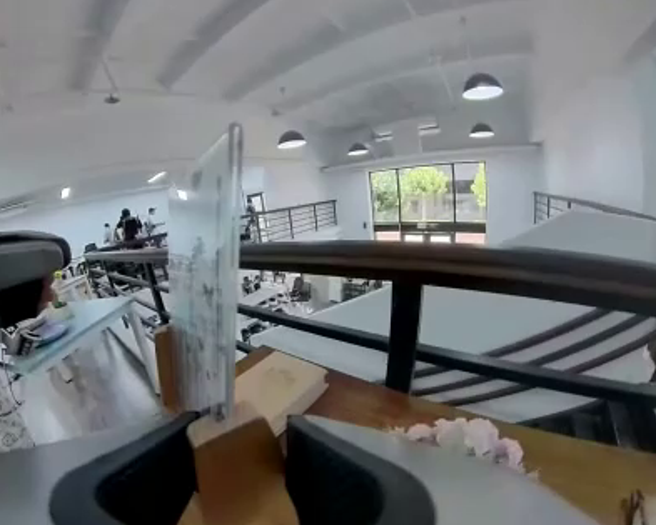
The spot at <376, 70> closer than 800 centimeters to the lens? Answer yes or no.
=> yes
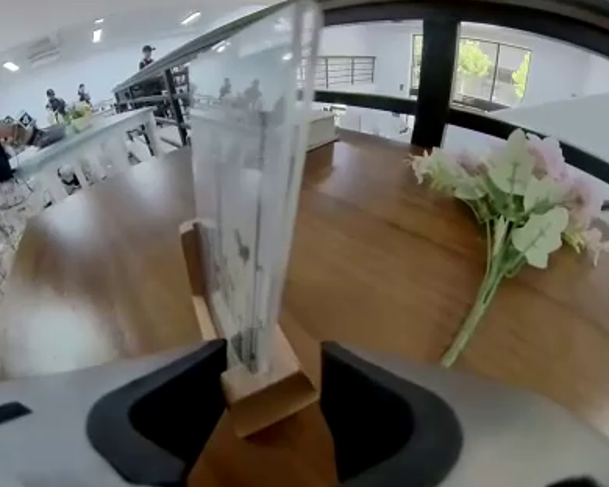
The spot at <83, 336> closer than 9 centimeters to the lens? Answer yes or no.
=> no
